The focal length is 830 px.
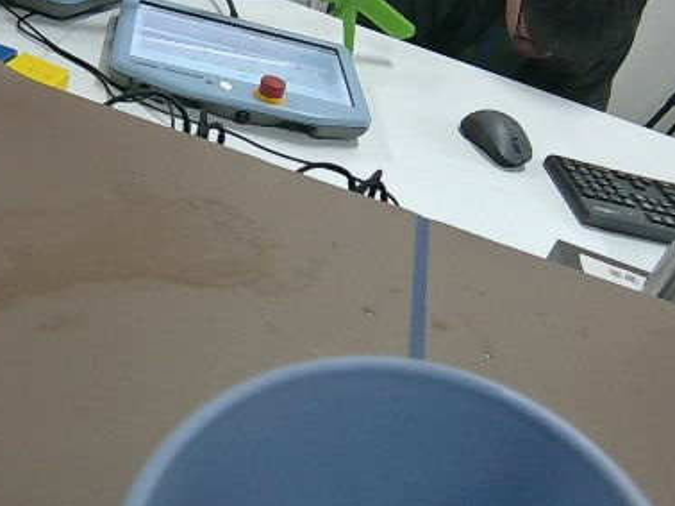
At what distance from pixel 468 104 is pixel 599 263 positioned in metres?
0.459

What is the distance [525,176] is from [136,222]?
630 mm

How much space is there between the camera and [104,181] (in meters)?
0.547

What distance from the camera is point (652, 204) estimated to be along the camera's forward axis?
41.07 inches

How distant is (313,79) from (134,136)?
1.365ft

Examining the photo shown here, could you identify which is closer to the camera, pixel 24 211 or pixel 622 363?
pixel 24 211

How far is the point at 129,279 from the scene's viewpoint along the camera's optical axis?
1.574 feet

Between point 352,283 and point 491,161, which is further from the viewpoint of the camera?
point 491,161

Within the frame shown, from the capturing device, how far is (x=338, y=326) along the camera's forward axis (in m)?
0.512

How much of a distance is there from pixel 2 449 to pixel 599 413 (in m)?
0.353

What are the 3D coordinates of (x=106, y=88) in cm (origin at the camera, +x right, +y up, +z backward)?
(-24.3, 17.3, -84.9)

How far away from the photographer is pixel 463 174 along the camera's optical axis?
0.980 m

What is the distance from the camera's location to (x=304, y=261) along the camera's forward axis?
553 mm

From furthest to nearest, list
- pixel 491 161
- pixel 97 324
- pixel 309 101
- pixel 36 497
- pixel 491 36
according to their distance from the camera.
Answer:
pixel 491 36 → pixel 491 161 → pixel 309 101 → pixel 97 324 → pixel 36 497

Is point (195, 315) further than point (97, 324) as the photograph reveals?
Yes

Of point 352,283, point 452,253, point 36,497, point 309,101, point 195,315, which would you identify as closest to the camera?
point 36,497

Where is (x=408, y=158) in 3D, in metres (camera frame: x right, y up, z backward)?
(0.082, 0.111, -0.965)

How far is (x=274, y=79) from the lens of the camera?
2.942ft

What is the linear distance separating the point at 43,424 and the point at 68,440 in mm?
15

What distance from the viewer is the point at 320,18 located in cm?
117.8

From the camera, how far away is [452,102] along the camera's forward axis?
115.2cm

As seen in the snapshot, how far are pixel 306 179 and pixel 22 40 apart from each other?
0.431 m

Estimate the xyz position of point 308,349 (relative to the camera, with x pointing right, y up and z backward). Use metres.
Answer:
(-0.017, -0.056, -0.487)
